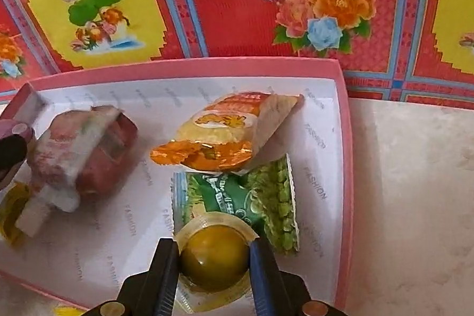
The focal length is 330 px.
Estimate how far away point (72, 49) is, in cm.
24.8
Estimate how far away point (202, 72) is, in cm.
23.1
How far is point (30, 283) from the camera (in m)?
0.18
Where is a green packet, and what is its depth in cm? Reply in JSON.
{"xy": [261, 193], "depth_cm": 14.5}
